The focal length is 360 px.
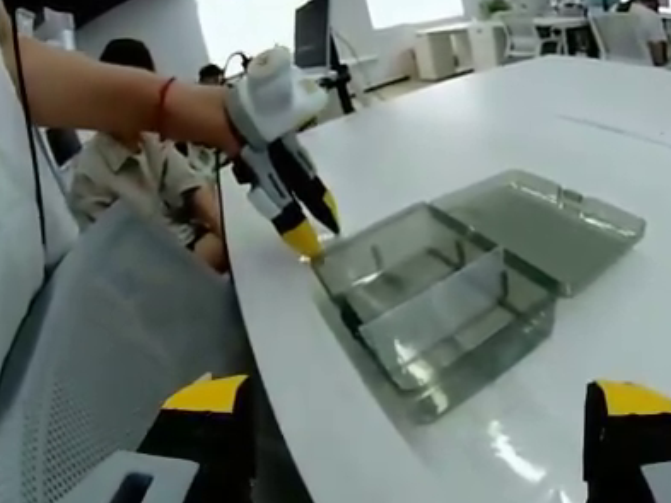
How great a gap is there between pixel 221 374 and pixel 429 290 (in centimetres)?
19.4

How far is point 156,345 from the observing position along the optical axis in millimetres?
257

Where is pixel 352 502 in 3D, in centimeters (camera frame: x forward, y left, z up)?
(17.2, 0.0, -14.4)

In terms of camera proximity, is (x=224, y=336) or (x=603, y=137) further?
(x=603, y=137)

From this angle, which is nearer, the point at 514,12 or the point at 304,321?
the point at 304,321

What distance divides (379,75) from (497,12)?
79.31 inches

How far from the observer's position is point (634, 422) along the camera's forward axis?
0.079m

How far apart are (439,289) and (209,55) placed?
509.5 cm

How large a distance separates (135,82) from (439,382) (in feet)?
1.178

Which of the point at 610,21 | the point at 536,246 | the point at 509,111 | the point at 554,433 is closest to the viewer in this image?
the point at 554,433

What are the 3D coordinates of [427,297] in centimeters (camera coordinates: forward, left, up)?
(21.9, -5.7, -2.9)

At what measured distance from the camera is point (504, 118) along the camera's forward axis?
21.95 inches

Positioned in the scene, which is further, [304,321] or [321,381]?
[304,321]

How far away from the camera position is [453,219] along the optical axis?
0.929 ft

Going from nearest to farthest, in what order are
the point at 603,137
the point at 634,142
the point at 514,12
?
the point at 634,142
the point at 603,137
the point at 514,12

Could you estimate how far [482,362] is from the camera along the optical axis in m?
0.183

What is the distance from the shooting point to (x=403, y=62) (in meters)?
4.738

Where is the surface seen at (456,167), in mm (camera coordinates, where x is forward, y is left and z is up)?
(453, -160, 112)

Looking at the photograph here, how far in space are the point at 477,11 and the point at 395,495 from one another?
627.0 cm

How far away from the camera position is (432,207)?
306 millimetres

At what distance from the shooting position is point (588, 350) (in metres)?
0.186

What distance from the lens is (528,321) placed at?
180 mm

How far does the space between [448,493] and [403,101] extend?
2.823ft
